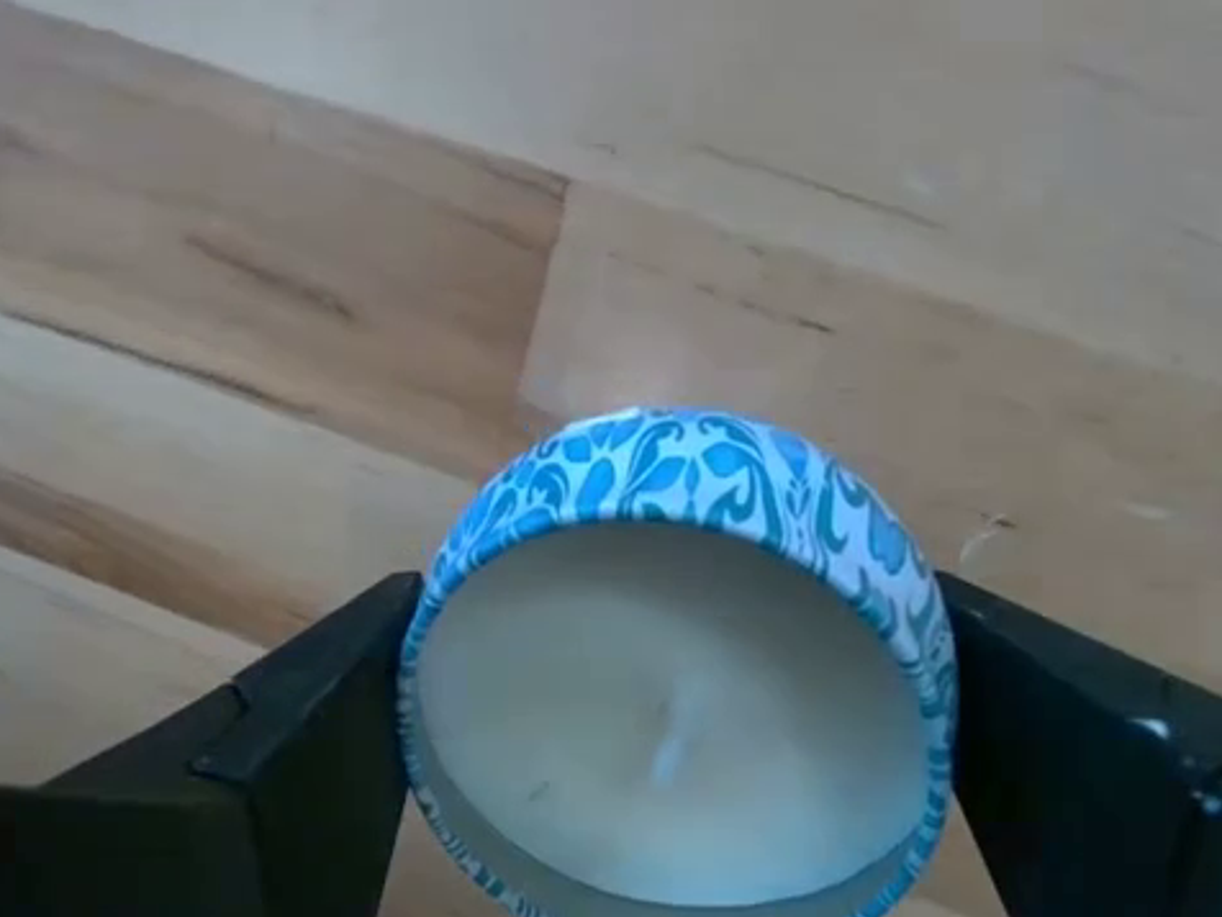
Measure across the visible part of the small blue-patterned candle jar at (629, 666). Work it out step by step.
Physical span ~ 5.6 cm
Edges: (401, 666), (953, 666)
Apparent span = 953 - 401 = 552 px
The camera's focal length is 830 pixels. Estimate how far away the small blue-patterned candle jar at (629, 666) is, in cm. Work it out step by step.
Depth = focal length * physical span / apparent span = 830 * 5.6 / 552 = 8.4 cm
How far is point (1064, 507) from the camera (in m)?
0.09
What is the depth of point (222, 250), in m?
0.10
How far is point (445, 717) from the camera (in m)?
0.09
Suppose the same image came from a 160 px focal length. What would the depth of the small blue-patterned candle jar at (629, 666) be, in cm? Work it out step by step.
Depth = focal length * physical span / apparent span = 160 * 5.6 / 552 = 1.6 cm
